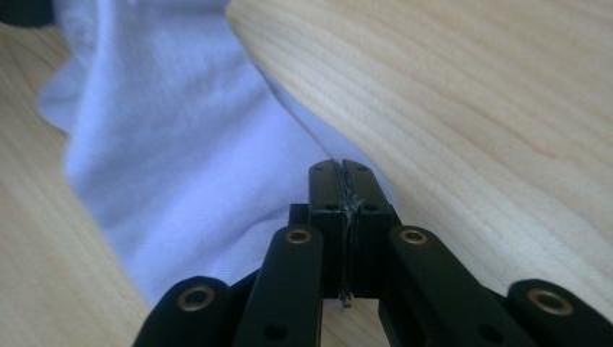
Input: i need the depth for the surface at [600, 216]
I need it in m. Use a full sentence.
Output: Measured from the camera, the surface at [600, 216] is 0.127 meters away.
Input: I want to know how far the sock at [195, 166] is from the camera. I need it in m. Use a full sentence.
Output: The distance between the lens and the sock at [195, 166] is 0.130 meters.
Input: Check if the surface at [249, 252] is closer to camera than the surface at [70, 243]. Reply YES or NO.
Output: YES
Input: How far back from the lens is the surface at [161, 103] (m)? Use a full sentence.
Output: The surface at [161, 103] has a depth from the camera of 0.140 meters.
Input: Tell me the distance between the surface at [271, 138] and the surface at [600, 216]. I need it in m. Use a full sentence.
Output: The segment joining the surface at [271, 138] and the surface at [600, 216] has a length of 0.139 meters.
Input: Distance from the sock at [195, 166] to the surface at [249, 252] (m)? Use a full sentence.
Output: The distance separating the surface at [249, 252] and the sock at [195, 166] is roughly 0.044 meters.
